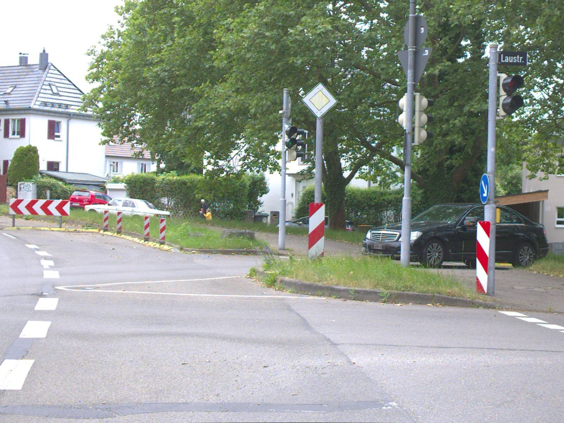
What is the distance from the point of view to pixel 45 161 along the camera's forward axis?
74455mm

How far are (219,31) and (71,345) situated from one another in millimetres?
31692

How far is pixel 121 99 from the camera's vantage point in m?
45.1

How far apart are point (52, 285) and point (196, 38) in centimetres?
2394

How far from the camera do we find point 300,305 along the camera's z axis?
51.0 ft

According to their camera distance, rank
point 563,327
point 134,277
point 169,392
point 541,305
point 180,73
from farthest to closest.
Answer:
point 180,73
point 134,277
point 541,305
point 563,327
point 169,392

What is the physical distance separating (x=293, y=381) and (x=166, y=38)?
108ft

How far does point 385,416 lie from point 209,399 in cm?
131

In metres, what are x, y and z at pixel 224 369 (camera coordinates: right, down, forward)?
(-0.48, 1.29, 9.99)

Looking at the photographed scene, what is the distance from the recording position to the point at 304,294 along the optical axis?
16.9m

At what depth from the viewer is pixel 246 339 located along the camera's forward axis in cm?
1181

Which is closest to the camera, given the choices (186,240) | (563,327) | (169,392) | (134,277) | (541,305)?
(169,392)

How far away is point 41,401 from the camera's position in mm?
8423

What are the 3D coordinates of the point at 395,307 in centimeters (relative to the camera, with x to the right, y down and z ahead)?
(147, 123, 1561)

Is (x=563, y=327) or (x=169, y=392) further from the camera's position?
(x=563, y=327)

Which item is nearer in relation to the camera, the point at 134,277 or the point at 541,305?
the point at 541,305

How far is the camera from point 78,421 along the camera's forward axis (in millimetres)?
7885

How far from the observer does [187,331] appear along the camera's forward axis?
41.5 feet

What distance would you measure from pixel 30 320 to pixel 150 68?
28.9m

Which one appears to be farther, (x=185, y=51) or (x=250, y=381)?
(x=185, y=51)

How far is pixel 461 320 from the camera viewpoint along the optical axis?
14483 millimetres

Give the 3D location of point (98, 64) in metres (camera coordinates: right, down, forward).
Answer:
(-7.46, -5.94, 49.17)

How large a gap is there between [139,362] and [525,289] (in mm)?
9231
